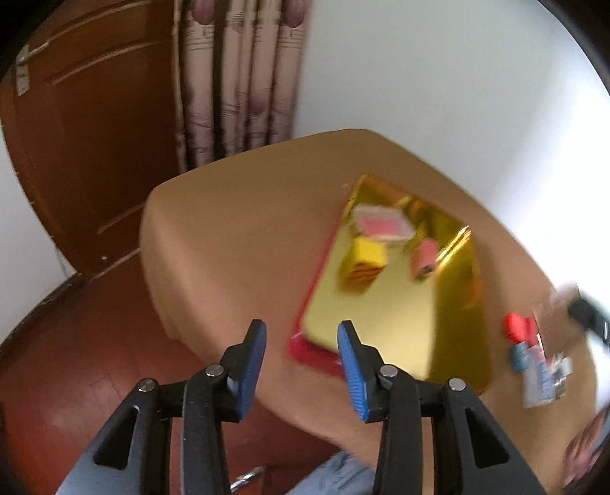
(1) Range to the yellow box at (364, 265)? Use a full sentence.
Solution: Relative to the camera, the yellow box at (364, 265) sits at a depth of 23.1 cm.
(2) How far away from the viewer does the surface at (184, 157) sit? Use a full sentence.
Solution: The camera sees the surface at (184, 157) at a depth of 67.2 cm.
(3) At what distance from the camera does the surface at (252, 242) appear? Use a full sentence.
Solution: The range from the camera to the surface at (252, 242) is 26.9 cm.
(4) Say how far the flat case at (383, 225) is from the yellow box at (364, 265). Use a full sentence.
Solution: The straight-line distance between the flat case at (383, 225) and the yellow box at (364, 265) is 7.9 cm.
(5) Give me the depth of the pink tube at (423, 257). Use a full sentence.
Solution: The pink tube at (423, 257) appears at a camera distance of 26.7 cm.
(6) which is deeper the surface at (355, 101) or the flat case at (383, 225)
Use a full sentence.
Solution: Out of the surface at (355, 101) and the flat case at (383, 225), the one further from the camera is the surface at (355, 101).
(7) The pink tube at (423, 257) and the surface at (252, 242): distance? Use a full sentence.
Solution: The straight-line distance between the pink tube at (423, 257) and the surface at (252, 242) is 21.2 cm.
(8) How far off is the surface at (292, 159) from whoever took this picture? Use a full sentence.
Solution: In camera coordinates, the surface at (292, 159) has a depth of 40.1 cm.
